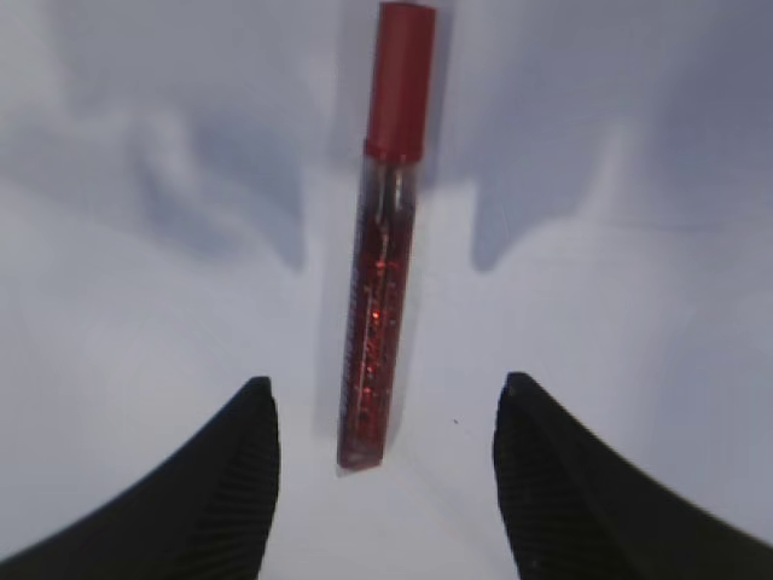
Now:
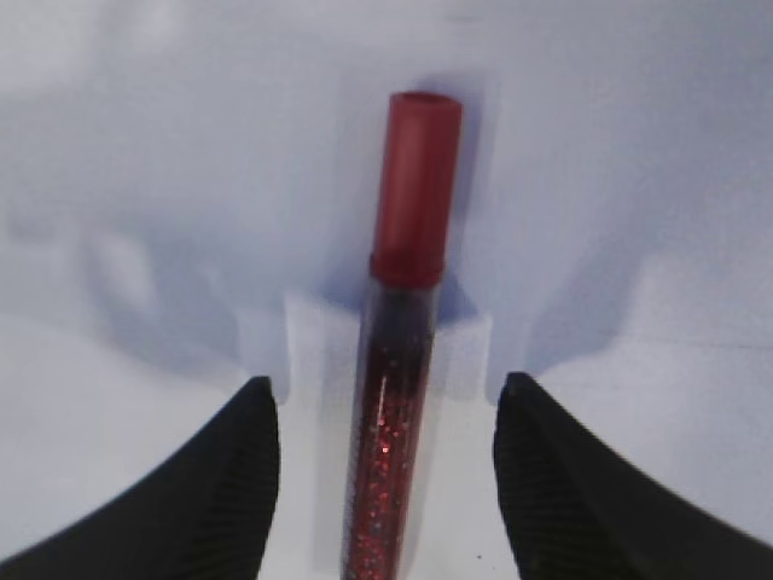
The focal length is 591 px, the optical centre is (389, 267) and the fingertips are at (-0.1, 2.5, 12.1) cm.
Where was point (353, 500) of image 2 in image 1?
[350, 357]
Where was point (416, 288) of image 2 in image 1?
[402, 164]
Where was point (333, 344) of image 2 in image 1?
[337, 205]
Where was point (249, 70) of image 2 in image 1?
out of view
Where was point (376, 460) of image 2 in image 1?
[369, 318]
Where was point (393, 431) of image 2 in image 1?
[383, 291]
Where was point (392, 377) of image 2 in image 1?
[383, 240]
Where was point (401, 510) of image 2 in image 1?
[390, 363]
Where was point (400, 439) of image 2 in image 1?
[389, 298]
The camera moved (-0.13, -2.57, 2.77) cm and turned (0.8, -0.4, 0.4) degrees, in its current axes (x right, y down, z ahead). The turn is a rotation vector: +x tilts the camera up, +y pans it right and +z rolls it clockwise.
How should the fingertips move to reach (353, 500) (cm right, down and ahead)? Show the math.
Same point in image 1: (350, 357)
Lens distortion: small
Without the rotation = (350, 357) rotated by (-0.8, 0.4, -0.4) degrees = (355, 366)
Disparity in y = 366 - 500 = -134 px
Pixels from centre = 366 - 267 = 99 px
Depth = (focal length * move down - pixels from centre * move ahead) / disparity = (591 * (-2.57) - 99 * 2.77) / (-134) = (-1518.87 - 274.23) / (-134) = -1793.1 / (-134) = 13.4 cm
Right of the camera = (x - centre x) * depth / focal length = (353 - 389) * 13.4 / 591 = -0.8 cm
Down from the camera = (y - centre y) * depth / focal length = (500 - 267) * 13.4 / 591 = 5.3 cm
From the fingertips = (right, down, depth) - fingertips = (-0.8, 5.3, 13.4) - (-0.1, 2.5, 12.1) = (-0.7, 2.8, 1.3) cm
Would the fingertips close on that exact spot? no
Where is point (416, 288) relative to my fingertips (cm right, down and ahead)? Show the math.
Same point in image 1: (402, 164)
Lens distortion: small
Without the rotation = (402, 164) rotated by (-0.8, 0.4, -0.4) degrees = (405, 172)
Disparity in y = 172 - 288 = -116 px
Pixels from centre = 172 - 267 = -95 px
Depth = (focal length * move down - pixels from centre * move ahead) / disparity = (591 * (-2.57) - (-95) * 2.77) / (-116) = (-1518.87 - (-263.15)) / (-116) = -1255.72 / (-116) = 10.8 cm
Right of the camera = (x - centre x) * depth / focal length = (416 - 389) * 10.8 / 591 = 0.5 cm
Down from the camera = (y - centre y) * depth / focal length = (288 - 267) * 10.8 / 591 = 0.4 cm
From the fingertips = (right, down, depth) - fingertips = (0.5, 0.4, 10.8) - (-0.1, 2.5, 12.1) = (0.6, -2.1, -1.3) cm
Would the fingertips close on that exact spot? no
